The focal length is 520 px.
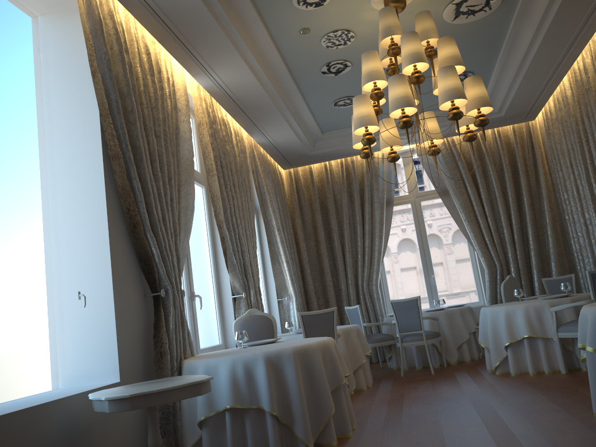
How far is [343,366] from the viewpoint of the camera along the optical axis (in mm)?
4751

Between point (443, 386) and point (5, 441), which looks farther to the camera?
point (443, 386)

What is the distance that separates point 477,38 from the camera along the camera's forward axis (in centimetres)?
682

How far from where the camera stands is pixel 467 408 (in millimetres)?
4833

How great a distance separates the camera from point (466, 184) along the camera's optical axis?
9.87 m

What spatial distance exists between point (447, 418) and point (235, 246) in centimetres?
344

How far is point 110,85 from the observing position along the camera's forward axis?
4428mm

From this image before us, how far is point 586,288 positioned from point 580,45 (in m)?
4.11

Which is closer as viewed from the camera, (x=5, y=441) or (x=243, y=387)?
(x=5, y=441)

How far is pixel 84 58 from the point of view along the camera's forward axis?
452 centimetres

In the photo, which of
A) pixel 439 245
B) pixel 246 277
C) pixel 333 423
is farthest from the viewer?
pixel 439 245

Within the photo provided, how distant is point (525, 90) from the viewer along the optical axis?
8212 millimetres

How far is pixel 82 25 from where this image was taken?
14.2ft

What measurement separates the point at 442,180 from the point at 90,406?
8149mm

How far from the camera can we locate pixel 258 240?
9319mm

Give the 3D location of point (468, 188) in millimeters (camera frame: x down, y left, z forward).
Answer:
(-661, -3248, 9848)

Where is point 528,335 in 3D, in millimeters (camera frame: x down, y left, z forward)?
(1325, -2729, 6104)

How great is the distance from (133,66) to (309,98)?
11.2ft

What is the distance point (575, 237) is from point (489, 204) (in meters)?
1.55

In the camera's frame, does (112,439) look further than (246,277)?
No

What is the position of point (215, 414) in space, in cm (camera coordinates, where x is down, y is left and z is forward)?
(156, 67, 421)

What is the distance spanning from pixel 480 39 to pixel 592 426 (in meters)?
5.05

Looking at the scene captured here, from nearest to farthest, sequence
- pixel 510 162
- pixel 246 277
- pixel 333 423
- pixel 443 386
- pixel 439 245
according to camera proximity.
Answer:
pixel 333 423, pixel 443 386, pixel 246 277, pixel 510 162, pixel 439 245
